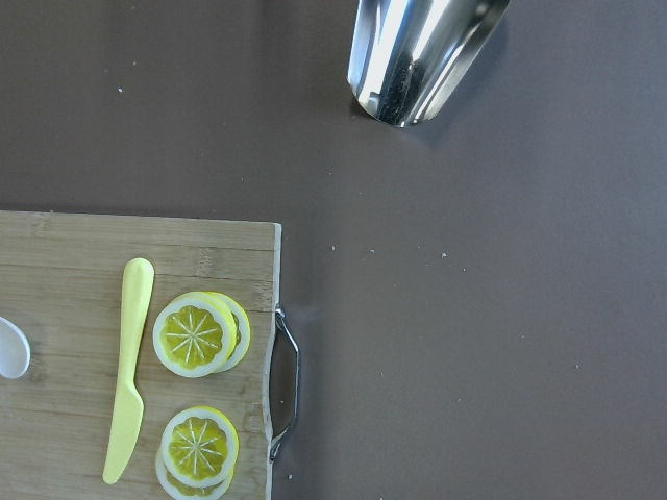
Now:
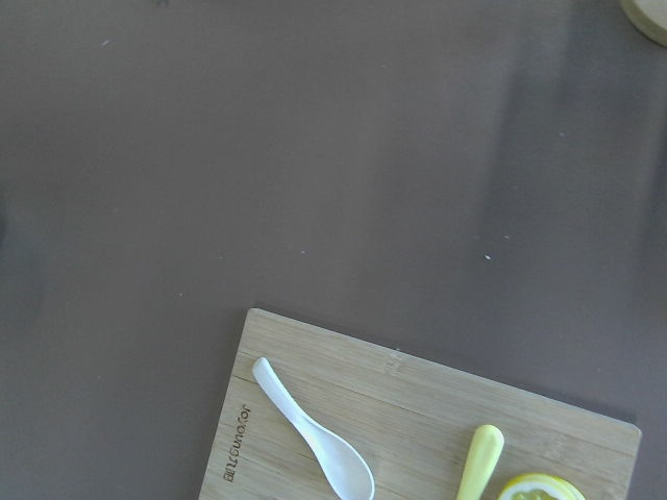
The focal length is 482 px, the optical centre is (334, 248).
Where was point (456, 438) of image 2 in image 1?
[113, 281]
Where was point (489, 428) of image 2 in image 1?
[135, 262]
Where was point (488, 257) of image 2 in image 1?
[121, 90]
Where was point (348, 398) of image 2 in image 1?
[1, 273]
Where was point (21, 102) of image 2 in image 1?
out of view
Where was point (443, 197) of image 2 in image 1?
[63, 36]
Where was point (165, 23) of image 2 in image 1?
out of view
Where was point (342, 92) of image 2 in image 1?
out of view
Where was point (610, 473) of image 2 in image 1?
[256, 273]
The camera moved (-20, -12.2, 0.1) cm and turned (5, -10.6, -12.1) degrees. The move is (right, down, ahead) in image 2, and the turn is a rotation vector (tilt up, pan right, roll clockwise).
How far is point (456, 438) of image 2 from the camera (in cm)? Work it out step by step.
In image 1: (113, 281)
Lens distortion: small
Corrected for the turn = (113, 281) rotated by (-5, 10.6, 12.1) degrees = (206, 284)
Shift in x = 206 - 456 = -250 px
Pixels from centre = 206 - 334 = -128 px
Depth = (focal length · move right - pixels from centre · move ahead) / shift = (482 · (-20) - (-128) · 0.1) / (-250) = (-9640 - (-12.8)) / (-250) = -9627.2 / (-250) = 38.5 cm
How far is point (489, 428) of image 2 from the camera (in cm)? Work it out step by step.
In image 1: (135, 262)
Lens distortion: small
Corrected for the turn = (135, 262) rotated by (-5, 10.6, 12.1) degrees = (229, 271)
Shift in x = 229 - 489 = -260 px
Pixels from centre = 229 - 334 = -105 px
Depth = (focal length · move right - pixels from centre · move ahead) / shift = (482 · (-20) - (-105) · 0.1) / (-260) = (-9640 - (-10.5)) / (-260) = -9629.5 / (-260) = 37.0 cm
